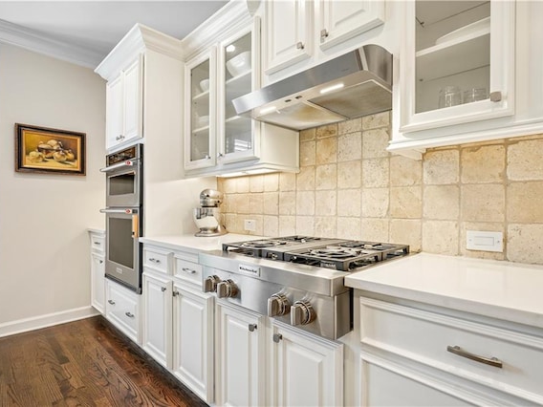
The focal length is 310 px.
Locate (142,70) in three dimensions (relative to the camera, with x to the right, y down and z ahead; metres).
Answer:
(-0.97, -1.01, 2.36)

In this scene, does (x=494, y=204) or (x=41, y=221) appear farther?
(x=41, y=221)

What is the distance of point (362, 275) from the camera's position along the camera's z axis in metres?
1.01

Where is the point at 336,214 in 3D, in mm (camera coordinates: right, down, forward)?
(386, 65, 1805)

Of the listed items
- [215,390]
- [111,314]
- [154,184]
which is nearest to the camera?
[215,390]

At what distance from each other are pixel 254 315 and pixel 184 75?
6.60 ft

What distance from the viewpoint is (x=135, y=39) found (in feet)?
7.70

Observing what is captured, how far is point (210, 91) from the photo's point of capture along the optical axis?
2.19 meters

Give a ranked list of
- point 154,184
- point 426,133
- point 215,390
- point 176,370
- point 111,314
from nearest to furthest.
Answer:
1. point 426,133
2. point 215,390
3. point 176,370
4. point 154,184
5. point 111,314

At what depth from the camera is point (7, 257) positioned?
2.92m

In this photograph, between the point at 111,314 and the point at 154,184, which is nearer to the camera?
the point at 154,184

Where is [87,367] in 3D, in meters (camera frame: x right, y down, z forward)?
(-1.32, 1.18, 2.26)

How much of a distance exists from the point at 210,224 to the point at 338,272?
1.47 meters

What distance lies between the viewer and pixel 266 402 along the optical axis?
131 centimetres

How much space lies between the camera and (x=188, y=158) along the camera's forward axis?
8.02ft

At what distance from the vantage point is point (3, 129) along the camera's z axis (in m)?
2.91

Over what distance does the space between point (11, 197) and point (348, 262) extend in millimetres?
3260

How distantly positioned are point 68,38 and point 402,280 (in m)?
3.66

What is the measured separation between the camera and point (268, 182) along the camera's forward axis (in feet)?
7.29

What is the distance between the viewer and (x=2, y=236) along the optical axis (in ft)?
9.50

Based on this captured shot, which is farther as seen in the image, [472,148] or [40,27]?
[40,27]

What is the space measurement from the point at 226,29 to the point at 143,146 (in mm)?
1026

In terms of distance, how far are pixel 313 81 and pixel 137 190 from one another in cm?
164
